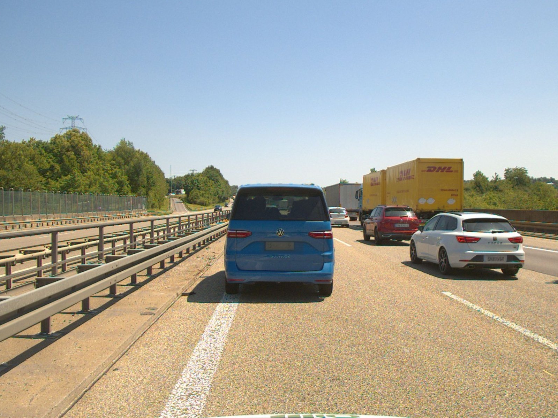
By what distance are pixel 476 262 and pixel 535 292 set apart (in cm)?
218

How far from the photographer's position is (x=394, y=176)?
3497cm

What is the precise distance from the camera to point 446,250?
13331mm

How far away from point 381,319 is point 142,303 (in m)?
3.46

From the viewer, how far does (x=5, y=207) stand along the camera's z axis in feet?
169

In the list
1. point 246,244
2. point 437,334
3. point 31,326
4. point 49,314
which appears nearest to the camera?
point 31,326

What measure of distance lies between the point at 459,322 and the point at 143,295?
4848 millimetres

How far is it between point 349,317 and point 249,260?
211 cm

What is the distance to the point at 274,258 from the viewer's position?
360 inches

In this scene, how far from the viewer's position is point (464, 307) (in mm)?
8683

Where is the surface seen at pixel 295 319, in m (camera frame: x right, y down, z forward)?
(0.22, 1.43, 7.63)

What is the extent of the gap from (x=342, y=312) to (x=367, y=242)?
16435mm

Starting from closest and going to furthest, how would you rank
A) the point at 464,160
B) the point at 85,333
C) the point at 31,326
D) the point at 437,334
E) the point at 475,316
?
the point at 31,326 → the point at 85,333 → the point at 437,334 → the point at 475,316 → the point at 464,160

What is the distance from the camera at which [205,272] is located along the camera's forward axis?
1275 cm

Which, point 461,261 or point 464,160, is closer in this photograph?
point 461,261

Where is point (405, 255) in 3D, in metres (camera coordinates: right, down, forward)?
(4.03, 1.43, 17.99)

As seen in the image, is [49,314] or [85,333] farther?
[85,333]

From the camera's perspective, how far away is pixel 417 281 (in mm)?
11666

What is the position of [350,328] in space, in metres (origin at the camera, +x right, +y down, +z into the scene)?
(0.90, 1.44, 7.11)

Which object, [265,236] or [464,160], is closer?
[265,236]

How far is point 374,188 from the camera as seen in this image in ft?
135

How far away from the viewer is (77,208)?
71362mm

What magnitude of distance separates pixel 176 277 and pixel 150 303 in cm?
306
